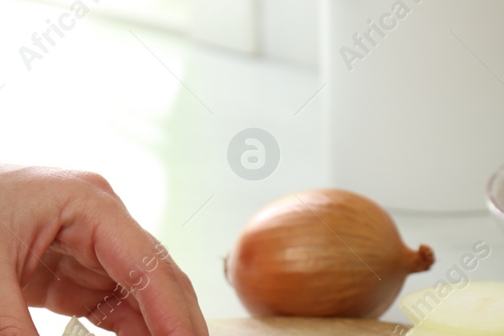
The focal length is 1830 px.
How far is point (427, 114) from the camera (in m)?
0.82
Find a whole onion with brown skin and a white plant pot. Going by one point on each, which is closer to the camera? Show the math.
Whole onion with brown skin: at (323, 257), depth: about 69.7 cm
White plant pot: at (450, 70), depth: about 80.9 cm
Compare the depths: 69.7 < 80.9
Closer to the camera: whole onion with brown skin
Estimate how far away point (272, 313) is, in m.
0.72
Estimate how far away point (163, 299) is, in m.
0.63
